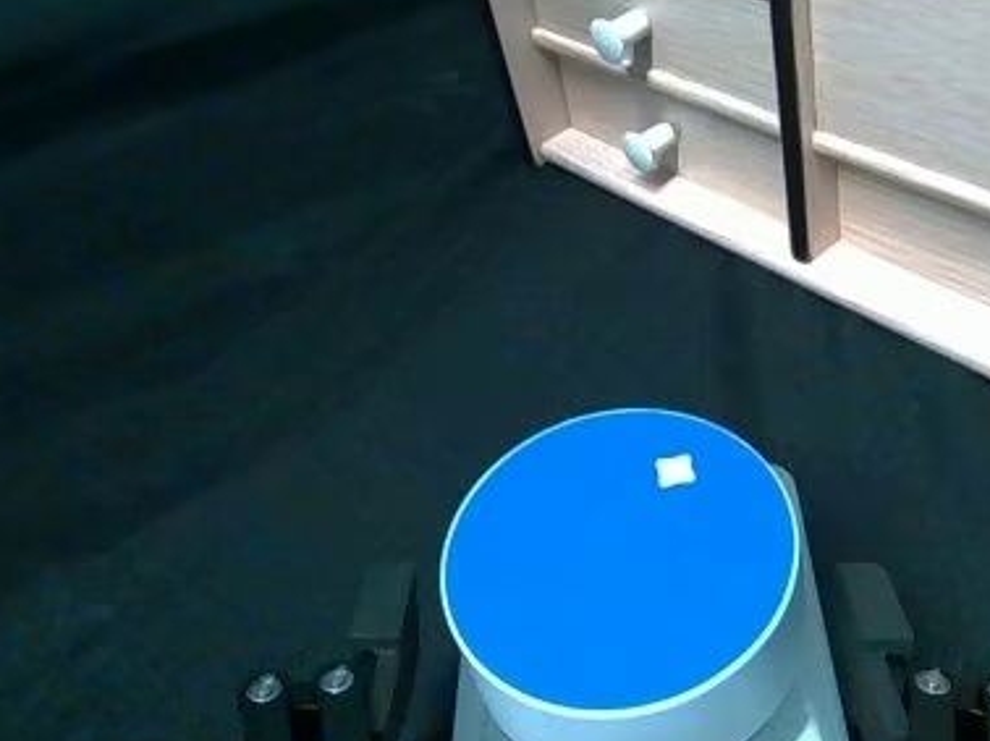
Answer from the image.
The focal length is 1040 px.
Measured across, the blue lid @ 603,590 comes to 5.2 cm.
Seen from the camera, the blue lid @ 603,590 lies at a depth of 14.8 cm.
